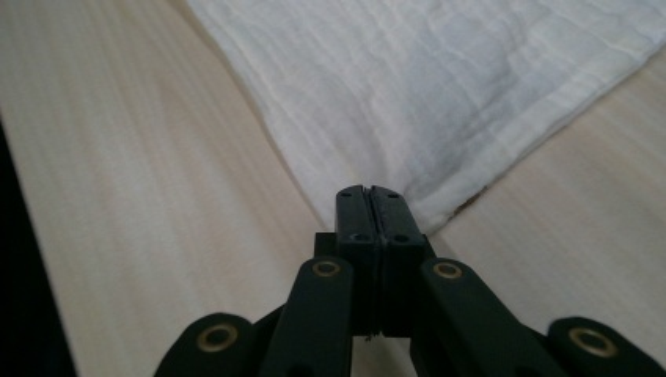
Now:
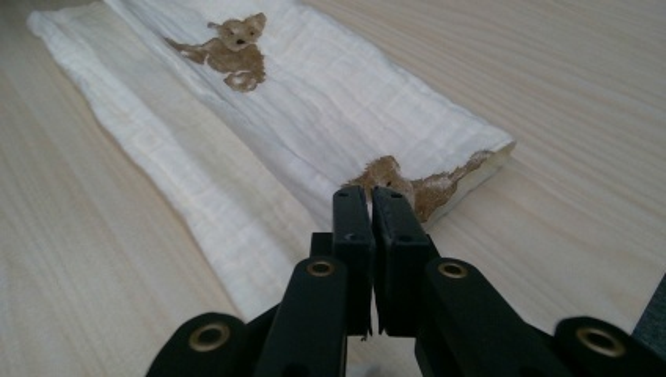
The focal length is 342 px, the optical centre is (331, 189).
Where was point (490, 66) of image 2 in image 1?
out of view
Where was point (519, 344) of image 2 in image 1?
on the gripper
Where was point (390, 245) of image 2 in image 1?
on the gripper
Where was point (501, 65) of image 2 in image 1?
out of view
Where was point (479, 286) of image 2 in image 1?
on the gripper
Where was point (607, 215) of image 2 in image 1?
out of view
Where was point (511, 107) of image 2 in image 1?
out of view
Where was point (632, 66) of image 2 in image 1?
out of view
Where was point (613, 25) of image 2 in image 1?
out of view
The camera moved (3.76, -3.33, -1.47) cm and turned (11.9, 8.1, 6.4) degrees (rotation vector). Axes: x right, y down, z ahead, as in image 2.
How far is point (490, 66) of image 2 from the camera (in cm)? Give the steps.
Same point in image 1: out of view, so can't triangulate
Depth by eye: about 23.6 cm
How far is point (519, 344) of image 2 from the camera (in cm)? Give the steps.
Same point in image 1: it moves with the camera, so can't triangulate
Depth by eye: about 5.0 cm
